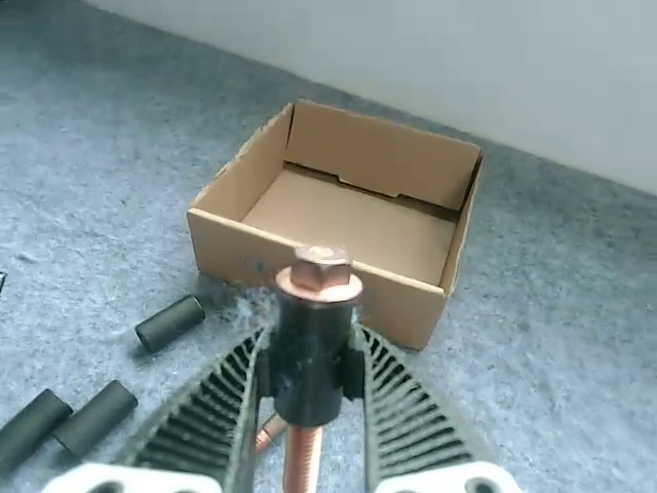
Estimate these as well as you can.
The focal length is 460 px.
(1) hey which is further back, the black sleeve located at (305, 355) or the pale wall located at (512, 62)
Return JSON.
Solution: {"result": "pale wall"}
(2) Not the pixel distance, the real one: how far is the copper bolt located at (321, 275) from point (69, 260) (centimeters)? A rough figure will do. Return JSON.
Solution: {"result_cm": 26}
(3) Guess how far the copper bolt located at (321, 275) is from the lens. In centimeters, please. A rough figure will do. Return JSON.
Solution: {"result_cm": 10}
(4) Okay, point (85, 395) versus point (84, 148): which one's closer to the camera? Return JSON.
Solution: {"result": "point (85, 395)"}
